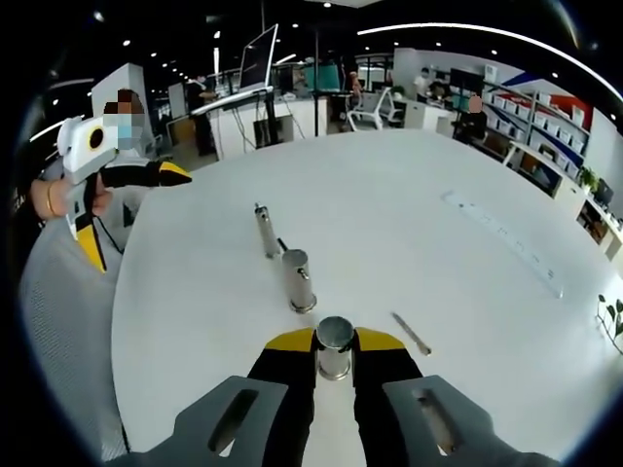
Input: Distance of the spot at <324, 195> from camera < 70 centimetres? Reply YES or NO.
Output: YES
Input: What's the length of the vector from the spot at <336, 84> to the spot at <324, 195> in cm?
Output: 162.5 centimetres
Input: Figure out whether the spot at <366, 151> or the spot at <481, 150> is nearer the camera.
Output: the spot at <366, 151>
